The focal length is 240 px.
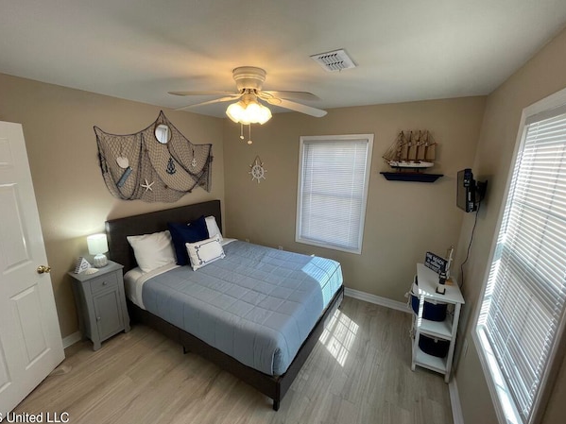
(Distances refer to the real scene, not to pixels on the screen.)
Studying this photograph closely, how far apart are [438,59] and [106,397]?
344 centimetres

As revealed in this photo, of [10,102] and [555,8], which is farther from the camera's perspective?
[10,102]

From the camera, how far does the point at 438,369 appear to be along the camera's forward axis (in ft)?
6.99

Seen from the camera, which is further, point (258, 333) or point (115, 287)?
point (115, 287)

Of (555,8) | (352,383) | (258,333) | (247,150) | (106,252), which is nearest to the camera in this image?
(555,8)

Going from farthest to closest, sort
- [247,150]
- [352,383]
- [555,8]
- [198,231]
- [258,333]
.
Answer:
[247,150] > [198,231] > [352,383] > [258,333] > [555,8]

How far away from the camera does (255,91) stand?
5.65 ft

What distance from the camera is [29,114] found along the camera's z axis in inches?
75.5

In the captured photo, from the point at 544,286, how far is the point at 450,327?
1250mm

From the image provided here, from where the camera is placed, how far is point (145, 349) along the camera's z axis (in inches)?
90.7

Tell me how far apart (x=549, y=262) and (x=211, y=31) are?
1981 millimetres

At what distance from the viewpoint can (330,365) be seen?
222cm

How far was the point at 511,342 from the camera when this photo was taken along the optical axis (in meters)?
1.35

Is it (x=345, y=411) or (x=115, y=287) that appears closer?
(x=345, y=411)

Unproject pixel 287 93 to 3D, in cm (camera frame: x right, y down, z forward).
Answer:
(3, -84, 167)

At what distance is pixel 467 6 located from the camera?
1.01m

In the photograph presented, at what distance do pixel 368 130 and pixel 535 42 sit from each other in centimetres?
159

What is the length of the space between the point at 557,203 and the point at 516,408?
0.99 metres

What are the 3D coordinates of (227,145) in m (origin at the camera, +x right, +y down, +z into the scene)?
(-0.93, -1.10, 3.90)

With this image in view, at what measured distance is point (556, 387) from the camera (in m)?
0.94

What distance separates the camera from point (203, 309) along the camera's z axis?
2.00 m

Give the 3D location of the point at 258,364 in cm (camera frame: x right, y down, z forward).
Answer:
(-18, 110, 172)

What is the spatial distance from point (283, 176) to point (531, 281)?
9.02ft
